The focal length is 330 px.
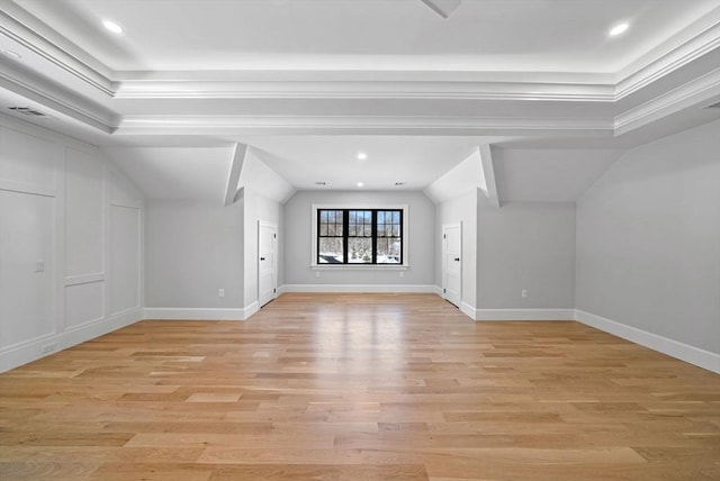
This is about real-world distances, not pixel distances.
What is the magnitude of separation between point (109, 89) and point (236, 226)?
2538mm

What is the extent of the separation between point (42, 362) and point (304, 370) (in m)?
2.75

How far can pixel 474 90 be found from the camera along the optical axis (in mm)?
3105

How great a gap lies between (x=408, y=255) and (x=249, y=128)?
5127 millimetres

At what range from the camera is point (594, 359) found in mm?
3582

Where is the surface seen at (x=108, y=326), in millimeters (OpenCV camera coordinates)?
(-3444, 1179, 4504)

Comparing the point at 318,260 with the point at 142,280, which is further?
the point at 318,260

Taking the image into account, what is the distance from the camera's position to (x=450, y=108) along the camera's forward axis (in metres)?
3.36

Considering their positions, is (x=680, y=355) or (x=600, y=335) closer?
(x=680, y=355)

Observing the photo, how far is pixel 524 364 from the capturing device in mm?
3414

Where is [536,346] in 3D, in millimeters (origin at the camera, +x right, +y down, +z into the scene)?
(2142, 1293, 4000)

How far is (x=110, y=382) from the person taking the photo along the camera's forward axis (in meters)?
2.96

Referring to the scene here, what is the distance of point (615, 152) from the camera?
4.30m

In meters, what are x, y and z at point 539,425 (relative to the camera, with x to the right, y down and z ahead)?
(1.26, 1.29, 2.30)

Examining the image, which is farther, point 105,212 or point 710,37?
point 105,212

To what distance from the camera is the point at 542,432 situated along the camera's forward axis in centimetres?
222

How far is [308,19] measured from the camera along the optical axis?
243 cm

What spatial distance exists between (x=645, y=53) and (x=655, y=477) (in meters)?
3.23

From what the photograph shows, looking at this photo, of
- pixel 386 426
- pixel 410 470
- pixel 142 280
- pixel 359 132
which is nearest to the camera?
pixel 410 470

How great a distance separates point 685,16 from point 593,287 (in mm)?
3632

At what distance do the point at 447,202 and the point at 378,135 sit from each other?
11.8 ft

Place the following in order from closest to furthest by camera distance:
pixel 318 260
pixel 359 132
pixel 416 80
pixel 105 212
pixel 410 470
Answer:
pixel 410 470
pixel 416 80
pixel 359 132
pixel 105 212
pixel 318 260

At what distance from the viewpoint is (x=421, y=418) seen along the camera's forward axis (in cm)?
237
